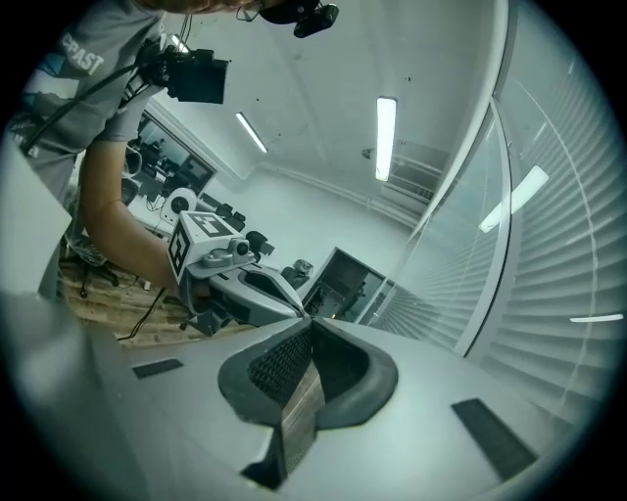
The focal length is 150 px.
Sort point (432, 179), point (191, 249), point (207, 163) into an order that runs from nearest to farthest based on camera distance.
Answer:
point (191, 249)
point (432, 179)
point (207, 163)

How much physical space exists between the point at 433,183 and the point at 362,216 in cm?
163.2

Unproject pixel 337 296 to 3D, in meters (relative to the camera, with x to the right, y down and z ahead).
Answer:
(0.515, 1.098, 3.232)

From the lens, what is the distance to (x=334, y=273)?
3405 millimetres

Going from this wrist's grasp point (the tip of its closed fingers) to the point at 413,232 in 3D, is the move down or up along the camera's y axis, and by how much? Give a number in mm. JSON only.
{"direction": "up", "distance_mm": 330}

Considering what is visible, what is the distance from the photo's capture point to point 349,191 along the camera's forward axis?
3.152m

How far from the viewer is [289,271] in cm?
222.8

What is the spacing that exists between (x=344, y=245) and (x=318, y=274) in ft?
2.932

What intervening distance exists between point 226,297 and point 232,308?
1.3 cm

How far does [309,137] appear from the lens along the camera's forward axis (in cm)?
313.1

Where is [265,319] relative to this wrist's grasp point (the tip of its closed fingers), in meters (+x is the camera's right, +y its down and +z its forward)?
(-0.040, 0.016, 0.024)

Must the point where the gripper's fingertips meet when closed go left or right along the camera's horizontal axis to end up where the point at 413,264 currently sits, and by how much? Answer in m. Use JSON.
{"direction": "right", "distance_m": 0.862}

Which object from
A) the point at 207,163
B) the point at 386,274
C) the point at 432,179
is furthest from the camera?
the point at 207,163

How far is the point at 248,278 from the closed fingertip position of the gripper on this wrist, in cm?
10.3

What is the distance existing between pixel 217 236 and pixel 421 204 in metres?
3.097

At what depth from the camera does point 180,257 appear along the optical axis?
0.140 m

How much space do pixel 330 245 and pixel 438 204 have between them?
2.412 m

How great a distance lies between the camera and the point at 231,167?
4.332m

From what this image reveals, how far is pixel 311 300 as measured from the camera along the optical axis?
3.618 m

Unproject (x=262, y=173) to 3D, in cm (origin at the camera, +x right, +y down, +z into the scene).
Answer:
(-182.7, -257.2, 465.4)

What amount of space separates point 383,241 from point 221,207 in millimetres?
4535

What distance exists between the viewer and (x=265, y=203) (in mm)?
4269

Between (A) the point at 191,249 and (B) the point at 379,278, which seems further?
(B) the point at 379,278

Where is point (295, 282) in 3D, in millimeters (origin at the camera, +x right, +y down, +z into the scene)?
(-315, 564, 2349)

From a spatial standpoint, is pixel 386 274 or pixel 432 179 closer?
pixel 432 179

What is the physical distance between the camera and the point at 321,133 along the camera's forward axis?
2.818 m

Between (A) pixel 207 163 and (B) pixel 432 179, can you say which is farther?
(A) pixel 207 163
